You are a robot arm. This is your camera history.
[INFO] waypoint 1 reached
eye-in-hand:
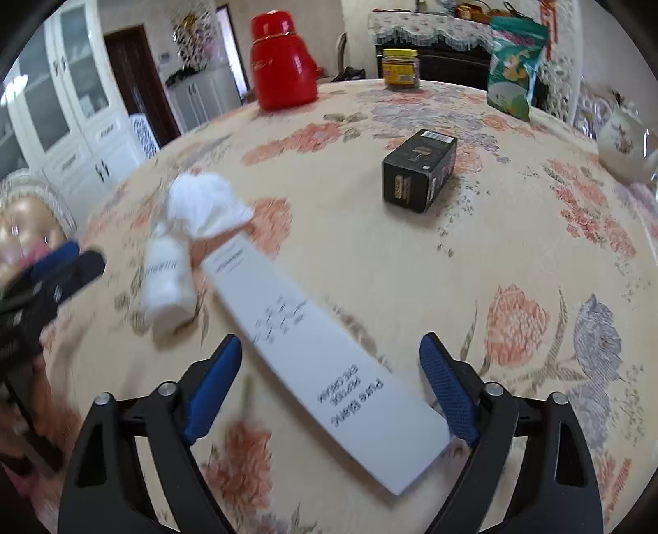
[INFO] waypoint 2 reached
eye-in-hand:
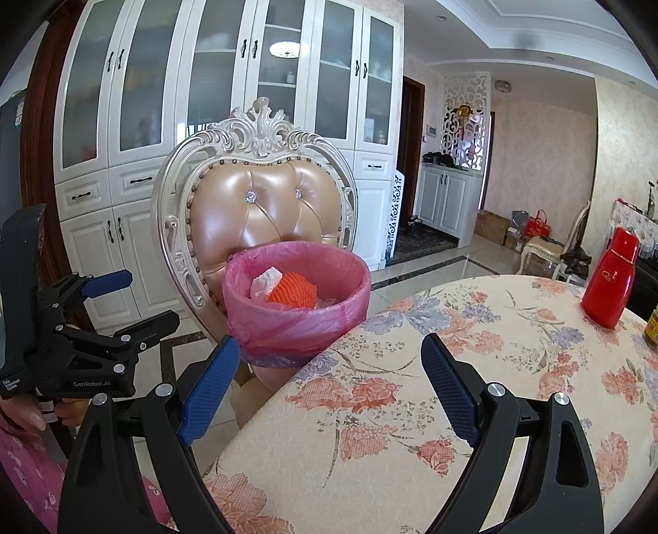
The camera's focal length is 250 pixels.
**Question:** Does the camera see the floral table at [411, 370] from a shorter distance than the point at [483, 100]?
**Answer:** Yes

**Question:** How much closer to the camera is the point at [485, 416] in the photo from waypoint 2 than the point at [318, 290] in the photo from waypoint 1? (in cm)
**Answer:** 9.2

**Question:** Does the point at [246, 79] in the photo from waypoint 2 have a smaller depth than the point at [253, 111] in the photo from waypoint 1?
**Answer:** No

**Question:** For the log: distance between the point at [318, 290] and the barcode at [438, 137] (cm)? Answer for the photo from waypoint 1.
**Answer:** 17.2

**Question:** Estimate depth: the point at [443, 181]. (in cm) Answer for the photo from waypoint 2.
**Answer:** 290.3

